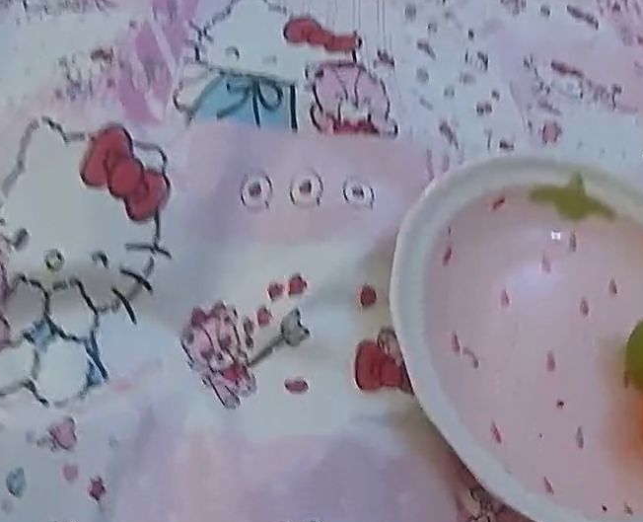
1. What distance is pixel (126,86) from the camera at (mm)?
272
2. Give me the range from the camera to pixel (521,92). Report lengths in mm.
342
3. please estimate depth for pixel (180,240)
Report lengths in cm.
24.4
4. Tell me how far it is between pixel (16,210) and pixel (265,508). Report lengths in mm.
159
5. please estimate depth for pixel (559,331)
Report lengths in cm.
26.3
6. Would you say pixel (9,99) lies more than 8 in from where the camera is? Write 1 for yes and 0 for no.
1
